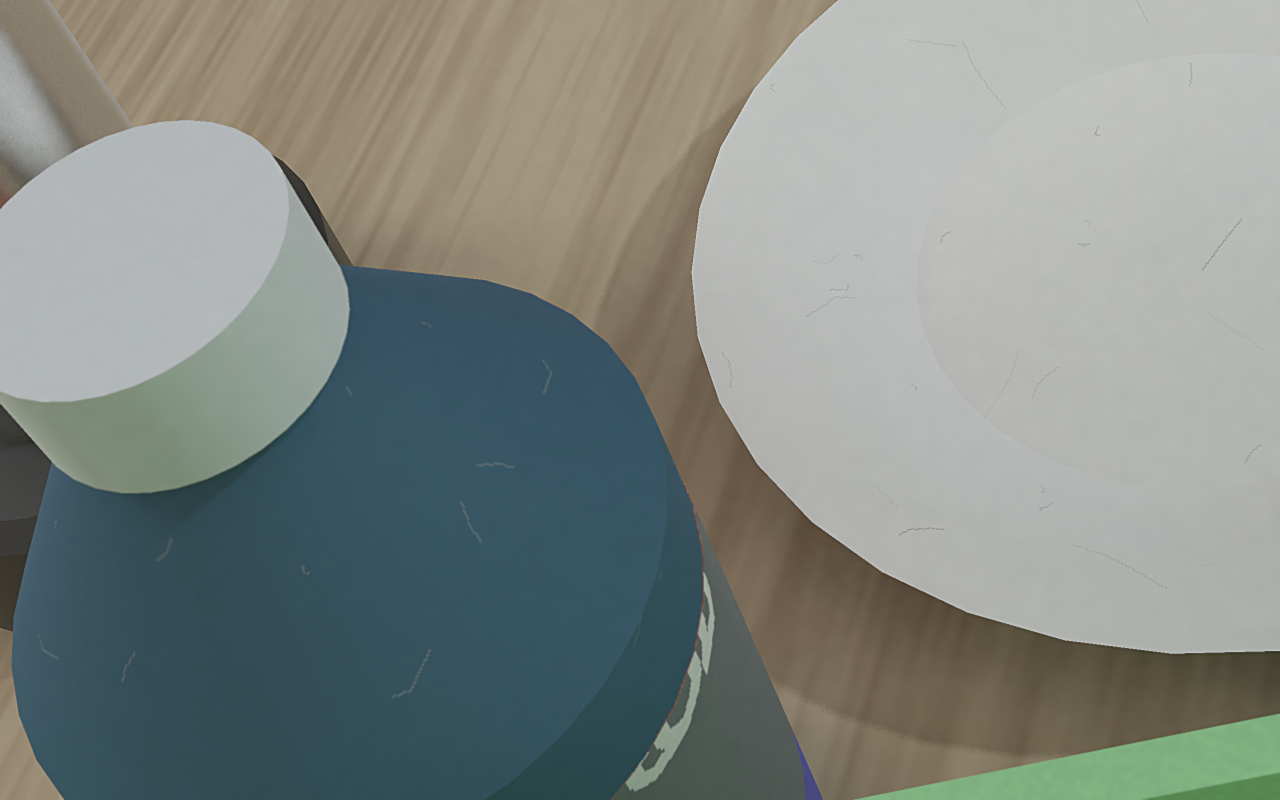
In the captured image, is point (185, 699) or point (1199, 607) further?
point (1199, 607)

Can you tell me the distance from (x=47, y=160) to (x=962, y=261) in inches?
5.81

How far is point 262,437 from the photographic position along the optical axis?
15.7 cm

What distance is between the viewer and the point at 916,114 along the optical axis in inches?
13.28

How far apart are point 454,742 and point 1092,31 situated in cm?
21.9

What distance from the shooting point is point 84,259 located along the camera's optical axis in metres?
0.158

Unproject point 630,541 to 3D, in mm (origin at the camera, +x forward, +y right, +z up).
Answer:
(179, -1, -13)

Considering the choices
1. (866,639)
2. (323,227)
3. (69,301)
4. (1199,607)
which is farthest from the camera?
(323,227)

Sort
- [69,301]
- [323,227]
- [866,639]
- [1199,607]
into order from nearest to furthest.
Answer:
[69,301], [1199,607], [866,639], [323,227]

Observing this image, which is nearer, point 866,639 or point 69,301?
point 69,301

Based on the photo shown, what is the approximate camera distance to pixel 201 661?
0.546ft

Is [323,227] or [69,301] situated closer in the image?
[69,301]

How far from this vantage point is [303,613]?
0.164 metres

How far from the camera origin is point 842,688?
0.285m

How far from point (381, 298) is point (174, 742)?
0.144ft

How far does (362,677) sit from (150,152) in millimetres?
49

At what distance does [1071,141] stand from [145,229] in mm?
211

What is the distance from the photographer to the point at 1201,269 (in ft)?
1.010

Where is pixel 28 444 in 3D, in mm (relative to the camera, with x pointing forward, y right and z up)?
(310, -99, -7)

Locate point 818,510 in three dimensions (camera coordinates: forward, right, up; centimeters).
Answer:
(28.3, 2.6, -1.6)

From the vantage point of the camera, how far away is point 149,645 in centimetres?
16.8

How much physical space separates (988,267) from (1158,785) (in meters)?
0.189

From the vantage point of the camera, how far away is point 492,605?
0.556 feet
